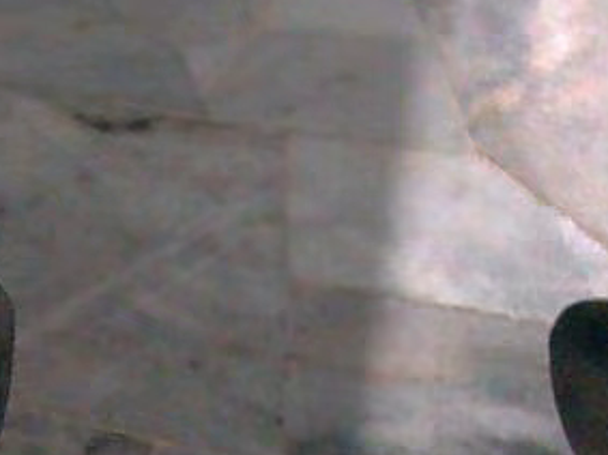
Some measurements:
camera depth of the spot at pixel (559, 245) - 79 centimetres.
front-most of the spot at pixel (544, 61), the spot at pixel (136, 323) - The spot at pixel (136, 323).
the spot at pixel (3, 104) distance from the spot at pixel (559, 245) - 55 centimetres.
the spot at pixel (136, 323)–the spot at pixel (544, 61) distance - 47 centimetres.
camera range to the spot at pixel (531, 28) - 89 centimetres.
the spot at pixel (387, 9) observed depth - 90 centimetres.
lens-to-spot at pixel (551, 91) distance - 86 centimetres.
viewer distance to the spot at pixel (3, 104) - 84 centimetres.
